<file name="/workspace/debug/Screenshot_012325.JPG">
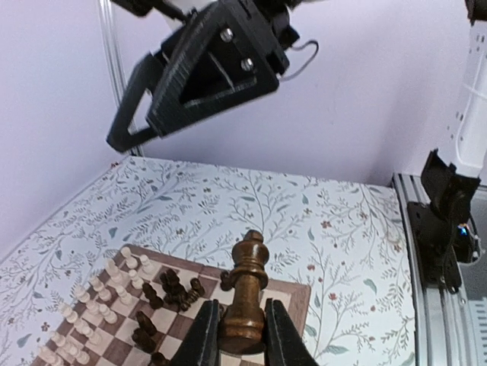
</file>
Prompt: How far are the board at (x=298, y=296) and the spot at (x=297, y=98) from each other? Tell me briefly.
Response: ~0.405m

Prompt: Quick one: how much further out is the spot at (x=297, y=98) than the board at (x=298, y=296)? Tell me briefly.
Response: Close to 0.252m.

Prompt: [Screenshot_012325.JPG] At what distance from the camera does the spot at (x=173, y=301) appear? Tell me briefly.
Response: The spot at (x=173, y=301) sits about 0.283m away.

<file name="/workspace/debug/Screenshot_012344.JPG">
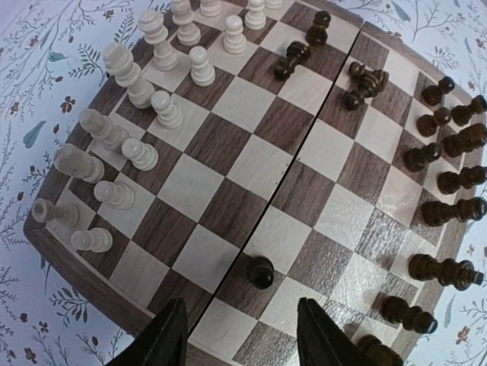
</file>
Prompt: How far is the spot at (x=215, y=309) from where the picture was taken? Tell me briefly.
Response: Estimated at 0.134m.

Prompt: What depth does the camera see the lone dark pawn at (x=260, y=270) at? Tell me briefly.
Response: Maybe 0.126m.

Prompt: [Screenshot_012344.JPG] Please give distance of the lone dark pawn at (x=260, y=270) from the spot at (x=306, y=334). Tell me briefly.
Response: They're about 0.047m apart.

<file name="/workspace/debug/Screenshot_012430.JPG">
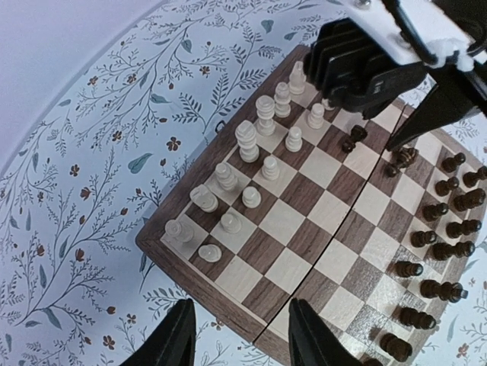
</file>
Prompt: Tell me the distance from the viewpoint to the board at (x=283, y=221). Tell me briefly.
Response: Looks like 0.218m.

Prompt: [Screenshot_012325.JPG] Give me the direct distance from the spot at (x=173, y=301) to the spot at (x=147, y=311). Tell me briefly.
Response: Around 0.035m.

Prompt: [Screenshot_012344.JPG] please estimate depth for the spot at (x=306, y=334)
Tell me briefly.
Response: That's 0.082m.

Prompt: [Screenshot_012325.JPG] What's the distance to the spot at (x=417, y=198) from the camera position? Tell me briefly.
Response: Somewhere near 0.448m.

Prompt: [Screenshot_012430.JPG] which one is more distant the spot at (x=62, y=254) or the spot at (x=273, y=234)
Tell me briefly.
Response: The spot at (x=62, y=254) is farther.

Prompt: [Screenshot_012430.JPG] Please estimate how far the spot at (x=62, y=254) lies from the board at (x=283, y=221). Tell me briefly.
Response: Looks like 0.263m.

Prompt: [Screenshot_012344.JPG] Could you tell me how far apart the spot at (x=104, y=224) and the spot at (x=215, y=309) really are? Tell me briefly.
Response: Just about 0.084m.

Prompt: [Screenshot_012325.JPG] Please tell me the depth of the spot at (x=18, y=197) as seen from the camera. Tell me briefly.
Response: About 0.425m from the camera.

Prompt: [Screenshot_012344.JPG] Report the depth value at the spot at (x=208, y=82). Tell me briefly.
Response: That's 0.158m.

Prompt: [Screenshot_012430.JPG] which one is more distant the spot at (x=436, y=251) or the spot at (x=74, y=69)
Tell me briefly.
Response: The spot at (x=74, y=69), I'd say.

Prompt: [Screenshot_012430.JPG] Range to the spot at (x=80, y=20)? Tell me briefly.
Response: It's roughly 0.305m from the lens.

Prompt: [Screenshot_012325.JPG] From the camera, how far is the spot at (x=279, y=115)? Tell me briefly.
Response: Its depth is about 0.569m.

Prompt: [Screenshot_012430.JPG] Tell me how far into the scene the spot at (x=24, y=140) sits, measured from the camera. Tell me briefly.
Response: Roughly 0.326m from the viewpoint.

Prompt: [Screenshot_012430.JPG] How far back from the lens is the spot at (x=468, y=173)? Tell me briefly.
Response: Depth: 0.204m.

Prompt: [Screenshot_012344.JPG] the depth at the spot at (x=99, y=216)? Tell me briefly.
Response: Depth: 0.145m.

